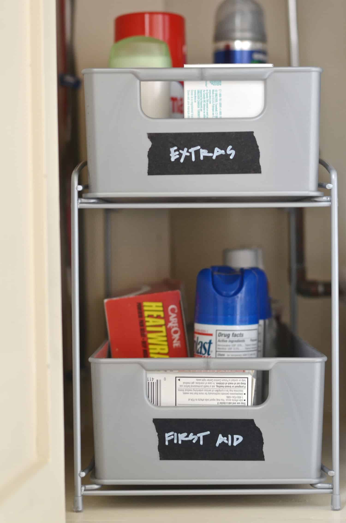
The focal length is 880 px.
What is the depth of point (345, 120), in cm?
106.9
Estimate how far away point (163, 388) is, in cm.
82.4
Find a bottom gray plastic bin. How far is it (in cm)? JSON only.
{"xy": [265, 422], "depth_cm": 81.7}
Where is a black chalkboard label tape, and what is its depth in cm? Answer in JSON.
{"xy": [204, 154], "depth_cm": 81.2}
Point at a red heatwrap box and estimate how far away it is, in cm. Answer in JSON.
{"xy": [147, 322], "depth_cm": 87.5}
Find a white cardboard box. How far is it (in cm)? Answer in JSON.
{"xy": [223, 95], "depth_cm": 81.2}
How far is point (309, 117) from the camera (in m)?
0.809
